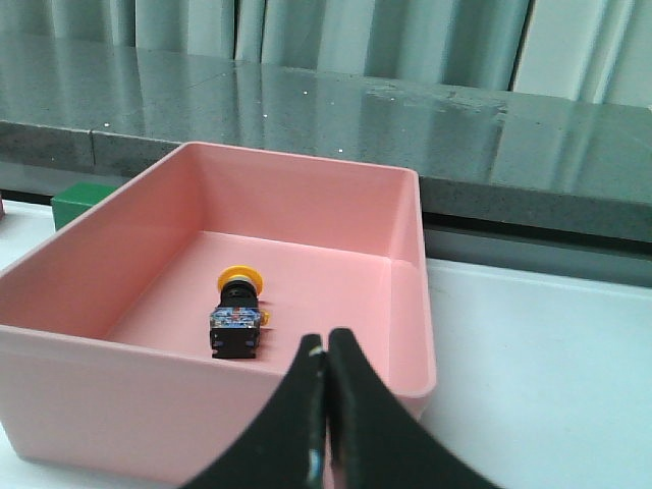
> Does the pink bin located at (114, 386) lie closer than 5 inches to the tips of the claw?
No.
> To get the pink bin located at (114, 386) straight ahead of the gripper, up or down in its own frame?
Down.
